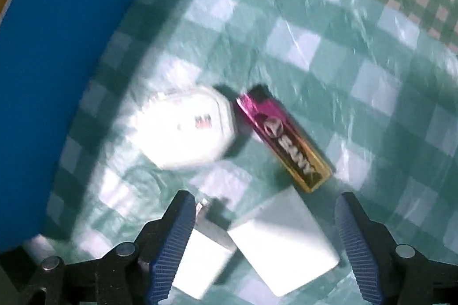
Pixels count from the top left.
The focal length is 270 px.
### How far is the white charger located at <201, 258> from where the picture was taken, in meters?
About 0.159 meters.

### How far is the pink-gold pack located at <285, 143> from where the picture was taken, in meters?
About 0.173 meters.

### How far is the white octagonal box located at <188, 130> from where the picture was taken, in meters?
About 0.167 meters.

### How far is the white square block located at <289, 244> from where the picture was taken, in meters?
About 0.154 meters.

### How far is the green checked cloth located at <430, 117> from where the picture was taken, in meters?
About 0.179 meters.

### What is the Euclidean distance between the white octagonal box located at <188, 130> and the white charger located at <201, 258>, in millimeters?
About 84 millimeters.

